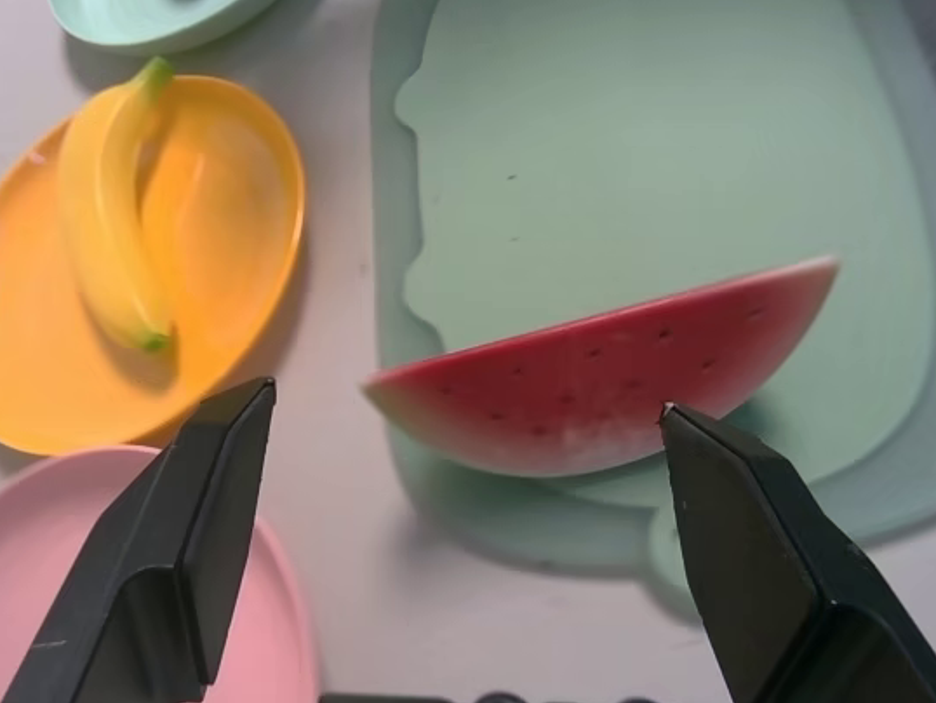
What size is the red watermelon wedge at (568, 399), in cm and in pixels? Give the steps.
Real span ≈ 9.9 cm
Edge pixels: (418, 439), (799, 340)
Span in pixels = sqrt((799 - 418)^2 + (439 - 340)^2) = 394 px
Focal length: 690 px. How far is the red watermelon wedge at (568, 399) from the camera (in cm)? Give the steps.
Distance = focal length * real span / span in pixels = 690 * 9.9 / 394 = 17.3 cm
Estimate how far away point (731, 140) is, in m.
0.23
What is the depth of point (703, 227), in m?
0.22
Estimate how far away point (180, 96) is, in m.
0.33
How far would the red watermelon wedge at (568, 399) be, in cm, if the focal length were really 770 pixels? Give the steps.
Distance = focal length * real span / span in pixels = 770 * 9.9 / 394 = 19.3 cm
